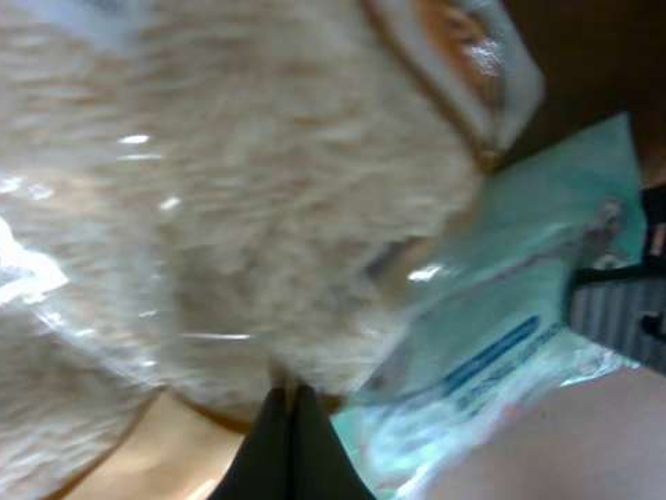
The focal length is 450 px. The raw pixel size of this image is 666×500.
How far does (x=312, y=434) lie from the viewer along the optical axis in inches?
2.87

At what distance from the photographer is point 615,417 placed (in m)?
0.236

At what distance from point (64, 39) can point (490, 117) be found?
0.336ft

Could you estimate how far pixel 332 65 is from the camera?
9.7 cm

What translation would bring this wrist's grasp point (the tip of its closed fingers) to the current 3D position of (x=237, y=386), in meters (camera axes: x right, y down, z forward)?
(-0.015, 0.000, 0.015)

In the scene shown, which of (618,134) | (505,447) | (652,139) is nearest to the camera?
(618,134)

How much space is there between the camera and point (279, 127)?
97 mm

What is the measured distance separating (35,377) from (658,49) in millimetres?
195

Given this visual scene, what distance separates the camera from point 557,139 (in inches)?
5.57

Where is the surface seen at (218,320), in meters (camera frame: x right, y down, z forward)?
(-0.027, 0.017, 0.105)

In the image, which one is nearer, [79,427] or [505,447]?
[79,427]

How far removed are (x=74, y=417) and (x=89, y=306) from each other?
29mm

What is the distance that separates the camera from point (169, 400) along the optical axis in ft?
0.349

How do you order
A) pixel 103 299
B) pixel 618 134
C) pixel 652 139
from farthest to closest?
pixel 652 139 > pixel 618 134 > pixel 103 299

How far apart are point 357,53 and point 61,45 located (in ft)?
0.191

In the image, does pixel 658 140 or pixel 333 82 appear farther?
pixel 658 140

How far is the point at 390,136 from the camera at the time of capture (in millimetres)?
108

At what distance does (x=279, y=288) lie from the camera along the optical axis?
107 millimetres

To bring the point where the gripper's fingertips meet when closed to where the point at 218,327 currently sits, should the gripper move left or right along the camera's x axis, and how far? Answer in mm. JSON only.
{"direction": "left", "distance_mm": 18}

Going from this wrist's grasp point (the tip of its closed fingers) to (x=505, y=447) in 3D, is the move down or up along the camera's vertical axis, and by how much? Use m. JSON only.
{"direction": "down", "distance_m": 0.053}

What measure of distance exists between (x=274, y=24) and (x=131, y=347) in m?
0.077

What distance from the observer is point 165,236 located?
96 mm

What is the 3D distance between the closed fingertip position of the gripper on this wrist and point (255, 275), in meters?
0.031

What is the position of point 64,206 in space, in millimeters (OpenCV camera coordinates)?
(-53, -9, 85)

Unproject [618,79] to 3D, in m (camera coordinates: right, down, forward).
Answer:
(0.086, -0.051, 0.143)

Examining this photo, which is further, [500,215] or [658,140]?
[658,140]

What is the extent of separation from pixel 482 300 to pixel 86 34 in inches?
3.88
